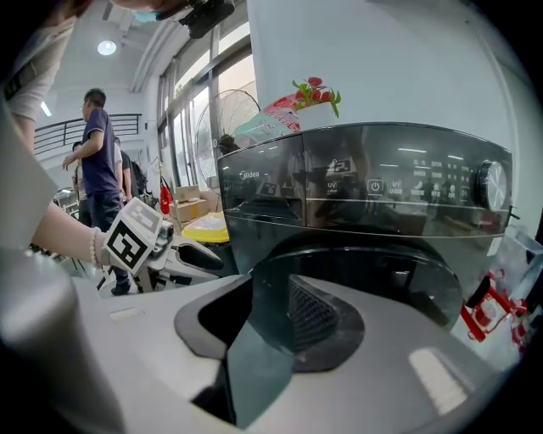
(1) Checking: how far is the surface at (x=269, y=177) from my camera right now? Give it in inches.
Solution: Approximately 8 inches
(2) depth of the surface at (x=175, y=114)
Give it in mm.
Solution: Approximately 1902 millimetres
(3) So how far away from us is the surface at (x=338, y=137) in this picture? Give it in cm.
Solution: Approximately 13 centimetres
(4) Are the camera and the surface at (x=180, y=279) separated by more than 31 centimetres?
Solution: No
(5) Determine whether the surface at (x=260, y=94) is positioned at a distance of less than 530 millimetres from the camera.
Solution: No
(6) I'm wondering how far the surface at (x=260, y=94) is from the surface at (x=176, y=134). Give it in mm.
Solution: Approximately 2320 millimetres
